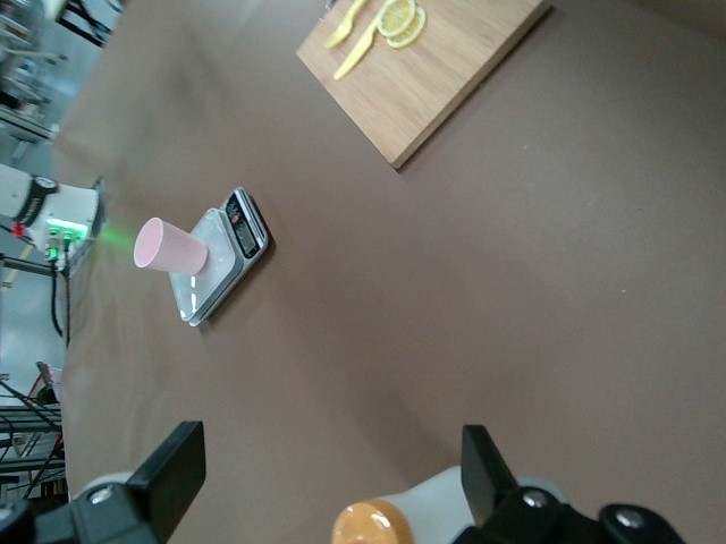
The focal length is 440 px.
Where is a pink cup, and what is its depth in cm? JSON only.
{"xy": [165, 248], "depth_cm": 61.4}
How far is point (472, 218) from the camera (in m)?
0.462
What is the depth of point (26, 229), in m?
1.049
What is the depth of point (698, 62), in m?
0.369
